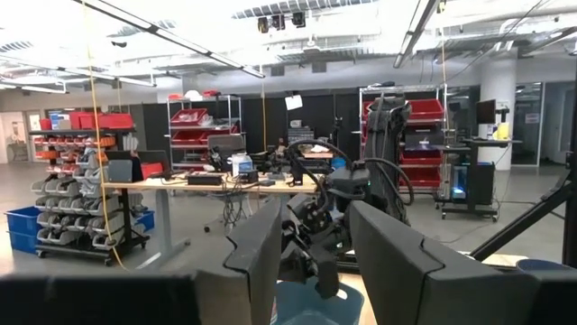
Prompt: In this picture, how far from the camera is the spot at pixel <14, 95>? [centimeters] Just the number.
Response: 503.8

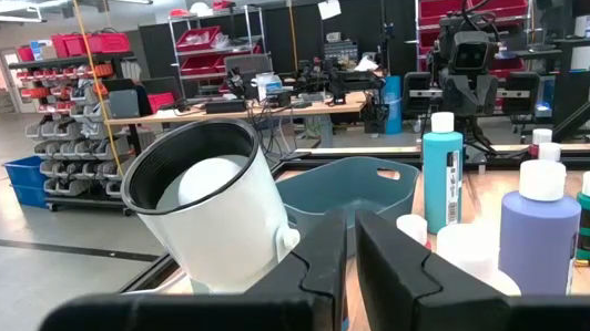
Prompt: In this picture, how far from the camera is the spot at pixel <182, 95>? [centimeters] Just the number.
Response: 290.7

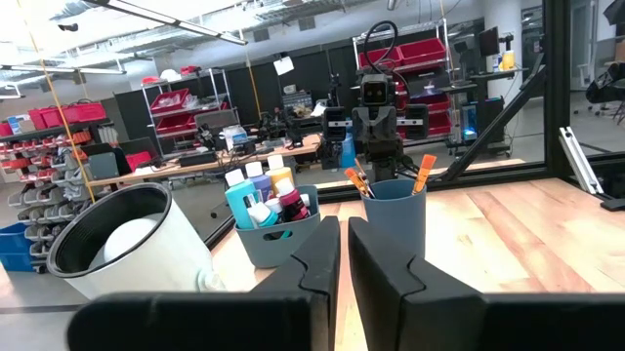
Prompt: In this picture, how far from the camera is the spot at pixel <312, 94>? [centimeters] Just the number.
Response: 474.7

